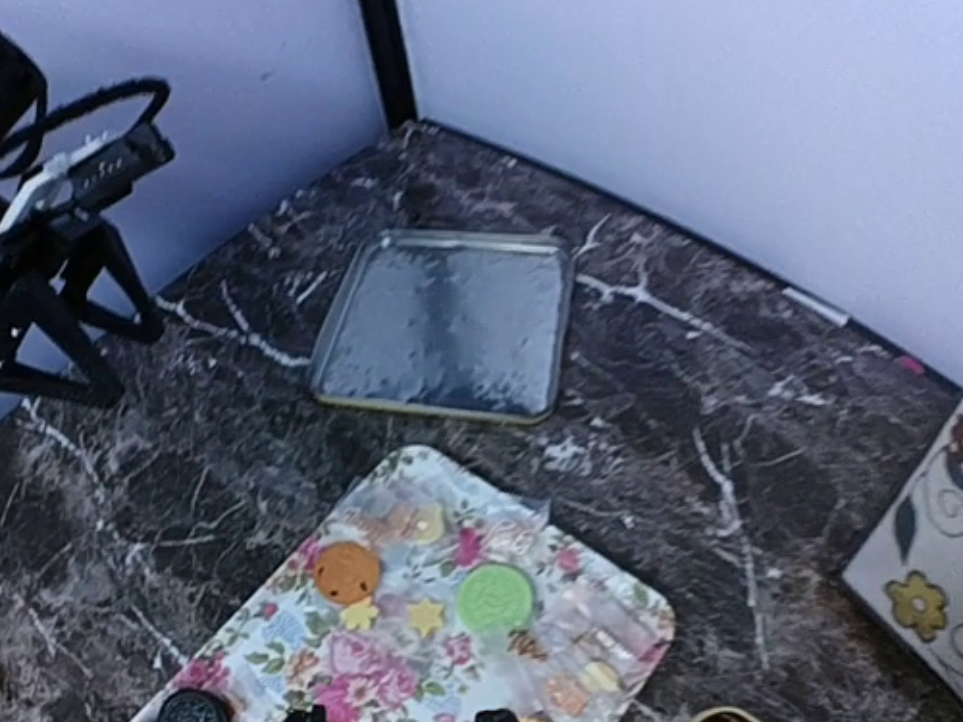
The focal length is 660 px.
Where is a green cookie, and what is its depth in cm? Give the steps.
Position in the image: (495, 593)
Edges: (457, 598), (532, 598)
Apparent size = 532 − 457 = 75 px
Actual size ≈ 4.3 cm
Depth = focal length × actual size ÷ apparent size = 660 × 4.3 ÷ 75 = 37.8 cm
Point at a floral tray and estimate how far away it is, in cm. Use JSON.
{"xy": [940, 565], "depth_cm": 31.3}
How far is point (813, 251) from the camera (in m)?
0.461
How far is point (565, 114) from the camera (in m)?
0.577
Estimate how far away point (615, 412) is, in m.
0.438
